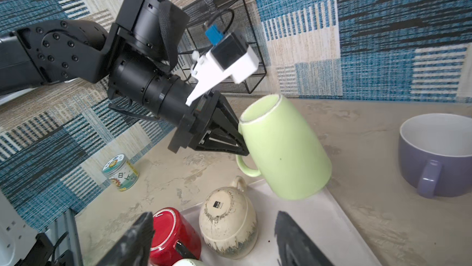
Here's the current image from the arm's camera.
(1) Would light from a torch held at the purple mug at (433, 165) have to travel left or right across the picture to reach the green mug at (291, 159)?
Solution: left
(2) If the camera were pointing due south, would the purple mug at (433, 165) be east or west of the green mug at (291, 159)?
Solution: west
(3) Where should a robot be, right or left of the tray at (318, 214), to pull it away from the side edge of the picture it's nearest?
Solution: left
(4) If the tray at (318, 214) were pushed directly away from the centre of the photo, which way would it move in the image, right or left?
Solution: right
